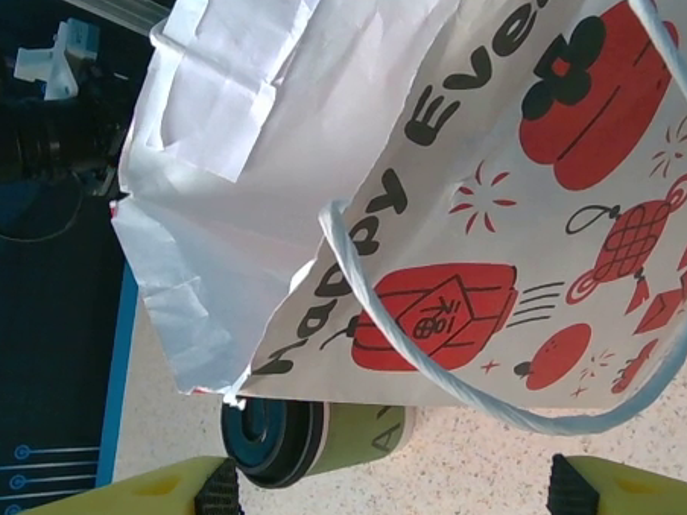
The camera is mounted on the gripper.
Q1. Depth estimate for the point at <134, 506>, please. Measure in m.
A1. 0.075 m

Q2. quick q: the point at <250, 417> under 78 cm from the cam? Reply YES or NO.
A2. YES

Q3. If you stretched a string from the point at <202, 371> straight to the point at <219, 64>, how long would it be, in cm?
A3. 12.3 cm

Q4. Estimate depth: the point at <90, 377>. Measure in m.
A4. 0.850 m

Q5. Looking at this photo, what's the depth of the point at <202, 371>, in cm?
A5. 17.0 cm

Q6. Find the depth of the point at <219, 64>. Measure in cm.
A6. 23.2 cm

